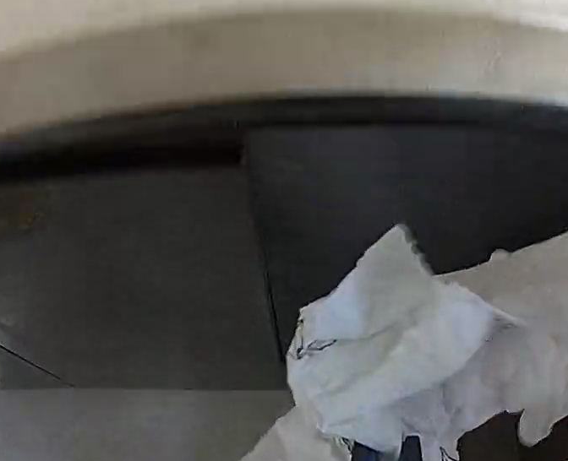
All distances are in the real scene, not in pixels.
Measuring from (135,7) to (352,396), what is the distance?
0.508 feet

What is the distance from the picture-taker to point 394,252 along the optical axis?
0.476ft

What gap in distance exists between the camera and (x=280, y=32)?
7.30 inches

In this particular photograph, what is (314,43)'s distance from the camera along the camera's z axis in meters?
0.19

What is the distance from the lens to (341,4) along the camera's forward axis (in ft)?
0.57

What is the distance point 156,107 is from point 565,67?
0.17m

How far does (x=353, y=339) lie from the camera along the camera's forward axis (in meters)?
0.14

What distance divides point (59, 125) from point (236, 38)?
0.10m

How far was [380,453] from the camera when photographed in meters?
0.12

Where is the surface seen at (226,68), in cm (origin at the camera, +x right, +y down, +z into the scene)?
(-2.5, -6.5, 20.2)

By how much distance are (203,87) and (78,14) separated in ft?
0.20

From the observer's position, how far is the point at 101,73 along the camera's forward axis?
19.9 centimetres

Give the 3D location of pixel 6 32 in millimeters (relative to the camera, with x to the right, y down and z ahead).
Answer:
(-116, -86, 183)

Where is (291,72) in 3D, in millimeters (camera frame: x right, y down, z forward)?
(1, -64, 205)

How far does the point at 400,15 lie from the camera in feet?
0.57

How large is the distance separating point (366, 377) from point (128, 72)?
152 mm

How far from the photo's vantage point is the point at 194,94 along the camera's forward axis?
21.5 cm
